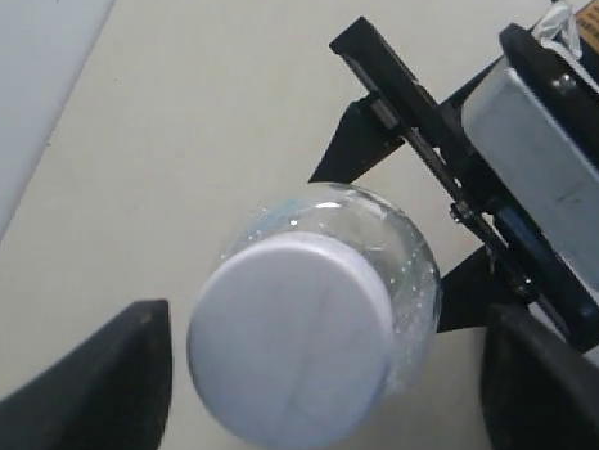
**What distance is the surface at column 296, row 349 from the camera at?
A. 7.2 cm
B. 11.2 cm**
B

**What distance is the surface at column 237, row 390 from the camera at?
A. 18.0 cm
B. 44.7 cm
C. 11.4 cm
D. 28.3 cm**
C

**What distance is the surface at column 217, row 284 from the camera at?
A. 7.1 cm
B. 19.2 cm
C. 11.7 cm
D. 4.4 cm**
C

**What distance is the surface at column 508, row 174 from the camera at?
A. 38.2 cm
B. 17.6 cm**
B

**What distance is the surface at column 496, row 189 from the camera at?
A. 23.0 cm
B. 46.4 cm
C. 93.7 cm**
A

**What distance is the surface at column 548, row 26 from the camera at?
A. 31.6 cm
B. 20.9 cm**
B

